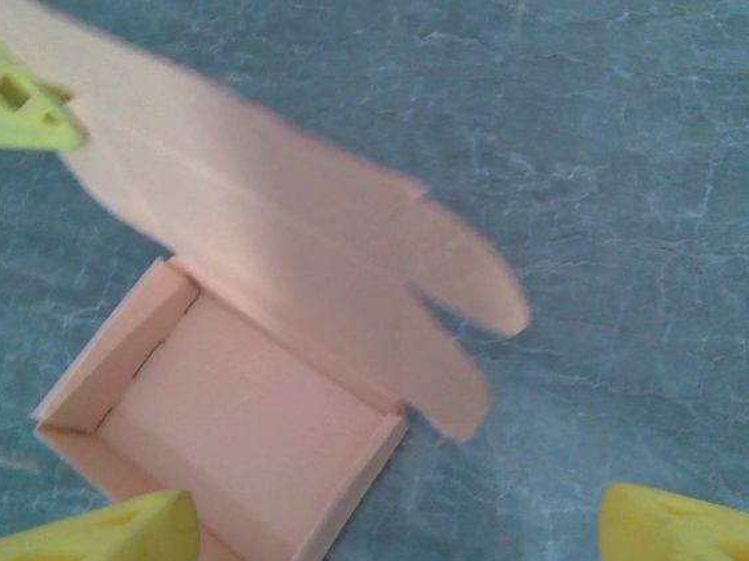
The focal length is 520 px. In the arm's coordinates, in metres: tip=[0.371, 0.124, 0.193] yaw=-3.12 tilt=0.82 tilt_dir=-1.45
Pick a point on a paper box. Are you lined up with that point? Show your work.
Paper box: pixel (248, 382)
Where the gripper would land if lowered straight down: (434, 509)
Error right in the image ≈ -0.100 m
Error up in the image ≈ 0.066 m
Image right, in the arm's axes = (cos(yaw), sin(yaw)) = (cos(-3.12), sin(-3.12)) = (-1.000, -0.022)
Image up, in the arm's axes = (-sin(yaw), cos(yaw)) = (0.022, -1.000)
Move = error right × image right + error up × image up = -0.100 × (-1.000, -0.022) + 0.066 × (0.022, -1.000) = (0.101, -0.064) m
Target = tip + move = (0.371, 0.124) + (0.101, -0.064) = (0.472, 0.060) m
Length of the move = √(0.101² + (-0.064)²) = 0.120 m
Lined up (within 0.02 m)? 0.120 ≥ 0.02, so no
